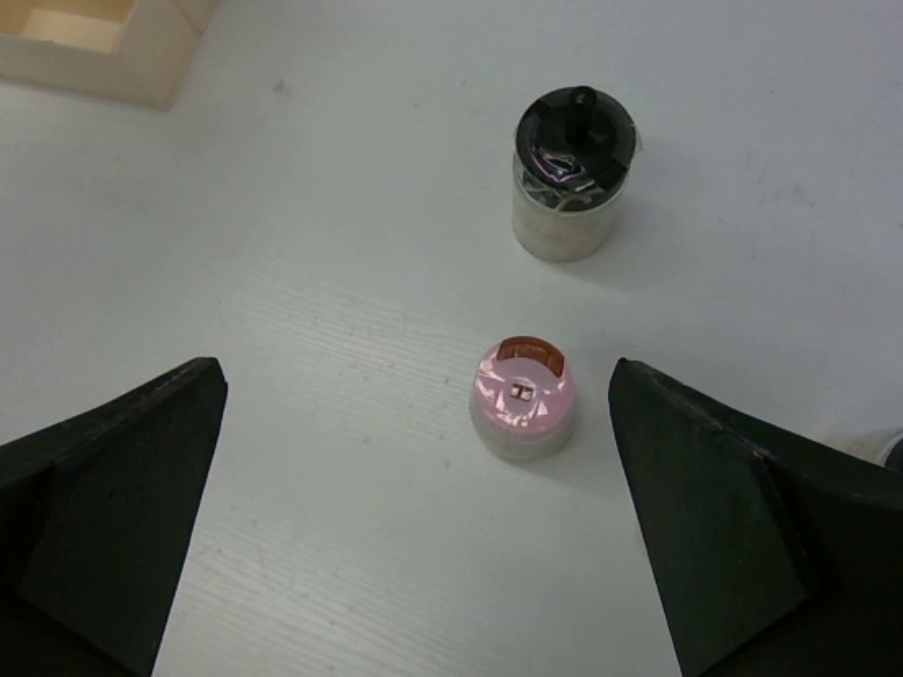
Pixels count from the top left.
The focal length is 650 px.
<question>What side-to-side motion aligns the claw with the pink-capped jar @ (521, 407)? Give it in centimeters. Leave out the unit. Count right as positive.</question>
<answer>5.0</answer>
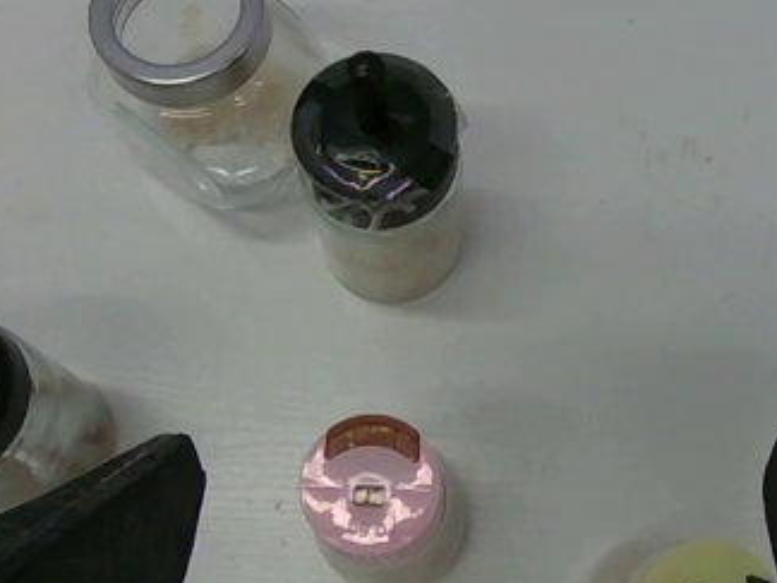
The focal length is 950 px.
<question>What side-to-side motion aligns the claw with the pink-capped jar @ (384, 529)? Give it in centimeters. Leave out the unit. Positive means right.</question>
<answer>-2.9</answer>
